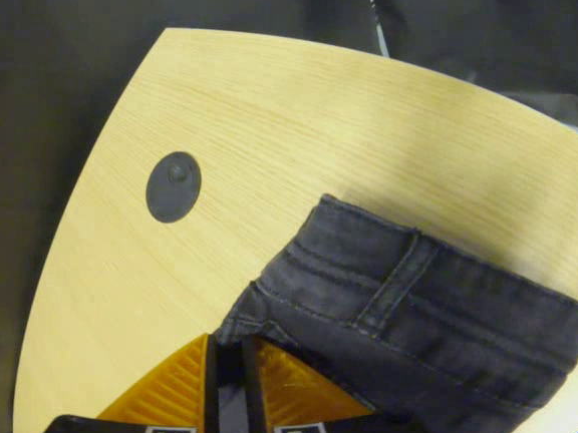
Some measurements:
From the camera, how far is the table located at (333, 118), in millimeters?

around 179 millimeters

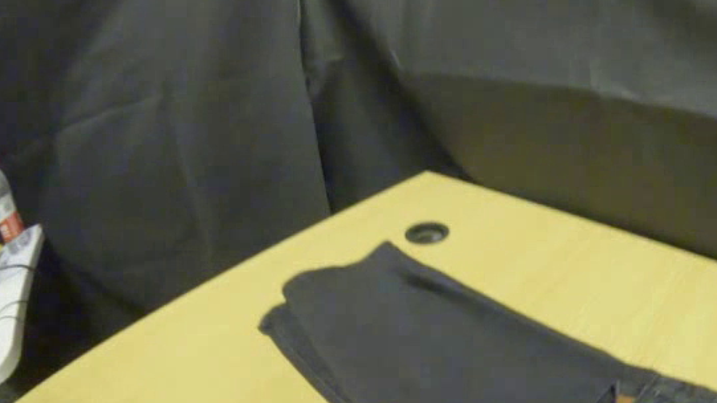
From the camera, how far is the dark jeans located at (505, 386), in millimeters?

around 261 millimeters

